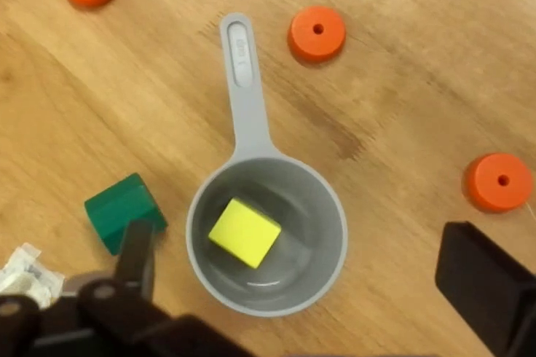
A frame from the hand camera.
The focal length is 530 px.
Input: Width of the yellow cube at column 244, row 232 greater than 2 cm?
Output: yes
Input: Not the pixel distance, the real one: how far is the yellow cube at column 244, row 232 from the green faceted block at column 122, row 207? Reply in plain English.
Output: It comes to 7.2 cm.
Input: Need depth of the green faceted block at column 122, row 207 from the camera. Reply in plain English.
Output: Maybe 30.8 cm.
